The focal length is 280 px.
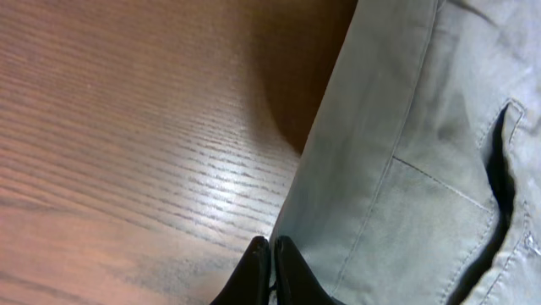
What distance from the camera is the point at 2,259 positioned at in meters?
0.187

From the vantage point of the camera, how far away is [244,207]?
0.576 ft

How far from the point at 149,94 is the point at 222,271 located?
0.124 meters

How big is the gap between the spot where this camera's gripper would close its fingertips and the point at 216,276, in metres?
0.113

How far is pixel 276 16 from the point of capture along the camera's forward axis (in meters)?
0.147

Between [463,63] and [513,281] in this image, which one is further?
[513,281]

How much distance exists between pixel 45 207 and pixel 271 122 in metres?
0.158

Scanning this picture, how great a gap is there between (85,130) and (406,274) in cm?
23.1

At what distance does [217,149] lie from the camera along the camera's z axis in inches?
6.55

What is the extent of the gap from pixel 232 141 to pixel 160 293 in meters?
0.123

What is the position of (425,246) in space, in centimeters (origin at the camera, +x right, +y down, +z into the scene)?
(10.4, 6.3, 18.5)

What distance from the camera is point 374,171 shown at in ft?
0.561

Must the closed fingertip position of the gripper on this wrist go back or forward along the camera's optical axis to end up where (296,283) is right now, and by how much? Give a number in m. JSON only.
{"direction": "back", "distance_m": 0.034}

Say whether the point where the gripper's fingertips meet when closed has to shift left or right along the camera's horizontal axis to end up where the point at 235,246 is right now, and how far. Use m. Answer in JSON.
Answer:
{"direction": "left", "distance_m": 0.024}

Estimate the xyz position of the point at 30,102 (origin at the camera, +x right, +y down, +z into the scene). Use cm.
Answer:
(-14.3, -2.9, 16.0)

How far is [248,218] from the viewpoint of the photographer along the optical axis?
0.177 meters

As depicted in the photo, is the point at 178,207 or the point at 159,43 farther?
the point at 178,207

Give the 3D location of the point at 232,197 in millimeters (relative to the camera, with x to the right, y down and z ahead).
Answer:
(-25, 28, 174)

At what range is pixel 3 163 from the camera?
170mm

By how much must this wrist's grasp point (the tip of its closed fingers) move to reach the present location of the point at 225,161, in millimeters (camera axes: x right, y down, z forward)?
(-28, -29, 73)

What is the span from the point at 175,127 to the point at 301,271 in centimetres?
12.4

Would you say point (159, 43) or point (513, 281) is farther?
point (513, 281)

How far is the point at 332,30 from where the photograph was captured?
0.487ft

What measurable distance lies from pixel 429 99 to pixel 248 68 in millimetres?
107

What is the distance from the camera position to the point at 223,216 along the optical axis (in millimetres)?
177
